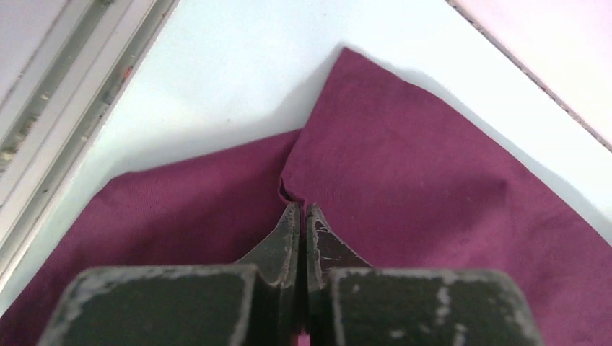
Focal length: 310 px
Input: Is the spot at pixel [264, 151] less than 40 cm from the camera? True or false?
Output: true
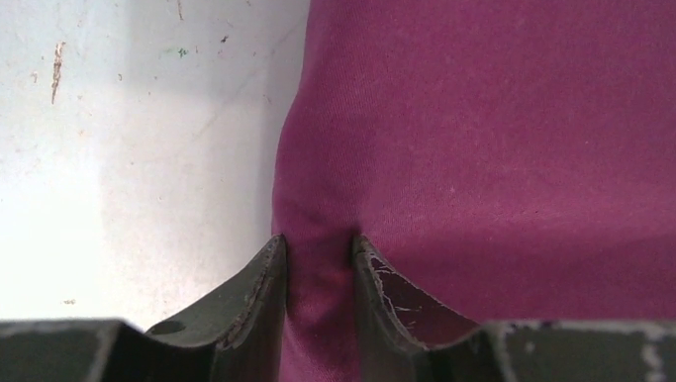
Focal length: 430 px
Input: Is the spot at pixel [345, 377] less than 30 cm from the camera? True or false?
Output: true
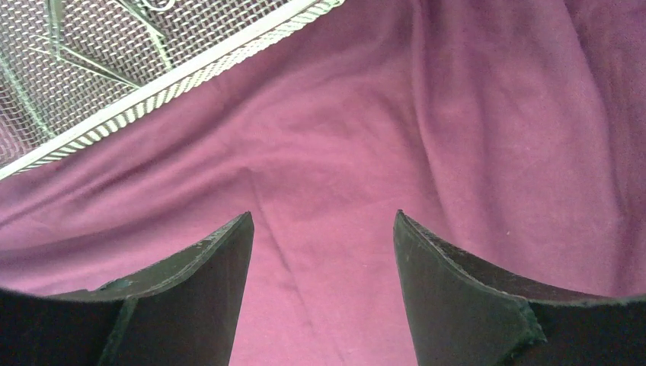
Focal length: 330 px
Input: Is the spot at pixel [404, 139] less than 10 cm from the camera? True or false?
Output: false
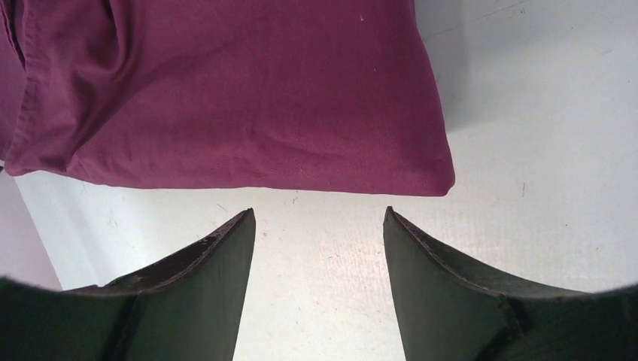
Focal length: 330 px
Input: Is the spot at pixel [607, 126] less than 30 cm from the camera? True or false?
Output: true
